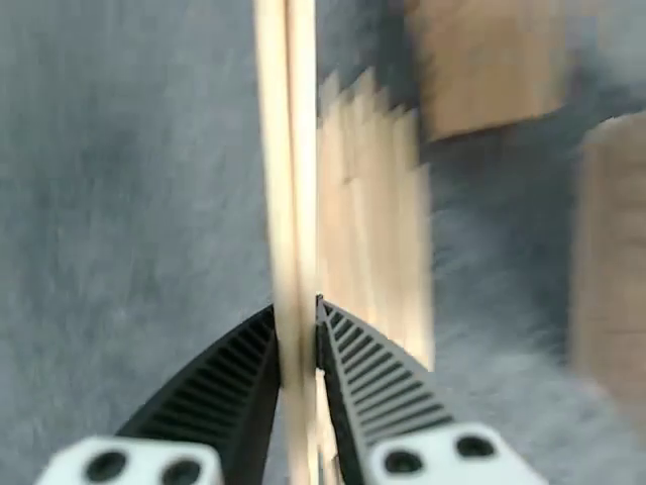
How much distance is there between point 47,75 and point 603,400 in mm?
367

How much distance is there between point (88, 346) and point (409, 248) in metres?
0.21

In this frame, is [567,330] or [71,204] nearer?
[567,330]

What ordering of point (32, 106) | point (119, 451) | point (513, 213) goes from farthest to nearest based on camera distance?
point (32, 106) → point (513, 213) → point (119, 451)

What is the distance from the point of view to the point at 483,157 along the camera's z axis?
0.24m

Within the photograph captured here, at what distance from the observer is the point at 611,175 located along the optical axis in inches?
8.78

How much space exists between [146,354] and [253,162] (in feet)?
0.45

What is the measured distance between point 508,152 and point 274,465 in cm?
22.5

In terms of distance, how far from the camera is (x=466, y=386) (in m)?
0.25

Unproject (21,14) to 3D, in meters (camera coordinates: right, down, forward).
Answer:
(-0.182, -0.137, 0.273)

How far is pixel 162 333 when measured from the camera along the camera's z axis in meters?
0.28

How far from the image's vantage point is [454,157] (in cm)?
24.3

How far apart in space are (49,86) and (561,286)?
31.5 cm

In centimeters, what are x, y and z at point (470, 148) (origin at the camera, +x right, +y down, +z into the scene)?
(7.8, -4.9, 24.2)

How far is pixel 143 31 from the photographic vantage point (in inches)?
10.35

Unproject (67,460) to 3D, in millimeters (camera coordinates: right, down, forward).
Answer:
(-40, 34, 71)

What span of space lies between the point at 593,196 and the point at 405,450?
0.21m

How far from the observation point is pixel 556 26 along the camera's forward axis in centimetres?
22.9

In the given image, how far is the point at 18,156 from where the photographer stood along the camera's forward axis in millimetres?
285

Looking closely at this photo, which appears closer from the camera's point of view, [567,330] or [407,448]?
[407,448]

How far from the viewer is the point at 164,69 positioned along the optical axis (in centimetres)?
26.4

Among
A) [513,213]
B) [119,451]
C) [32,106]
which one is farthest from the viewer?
[32,106]

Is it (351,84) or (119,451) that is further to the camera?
(351,84)
